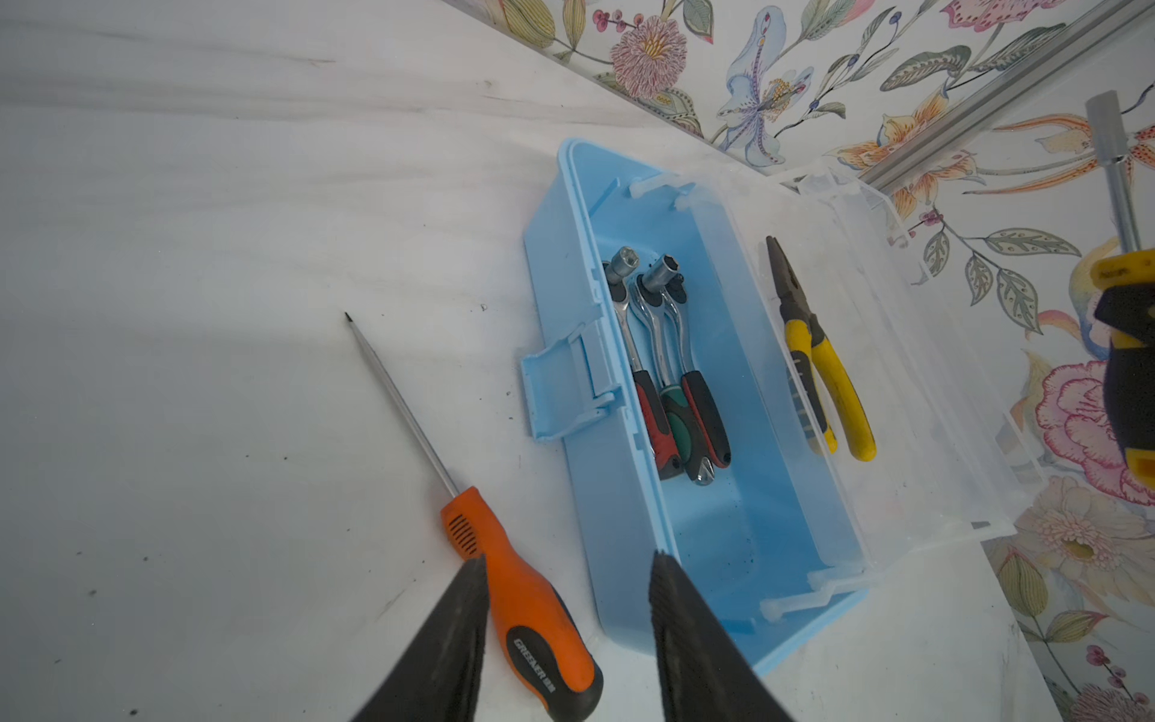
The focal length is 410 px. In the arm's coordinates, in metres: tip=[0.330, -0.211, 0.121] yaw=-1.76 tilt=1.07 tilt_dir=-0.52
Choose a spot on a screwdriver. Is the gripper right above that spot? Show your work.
Screwdriver: pixel (547, 655)
Spot straight below the gripper: (435, 590)
Gap right in the image ≈ 0.042 m
Gap up in the image ≈ -0.022 m
Image right, in the arm's axes = (cos(yaw), sin(yaw)) = (cos(-1.76), sin(-1.76)) = (-0.188, -0.982)
Image up, in the arm's axes = (-sin(yaw), cos(yaw)) = (0.982, -0.188)
Move = gap right · image right + gap up · image up = 0.042 · (-0.188, -0.982) + (-0.022) · (0.982, -0.188) = (-0.029, -0.037) m
Goal = tip + move = (0.330, -0.211) + (-0.029, -0.037) = (0.301, -0.248) m
Distance to move = √((-0.029)² + (-0.037)²) = 0.047 m
Lined up (within 0.02 m)? 0.047 ≥ 0.02, so no
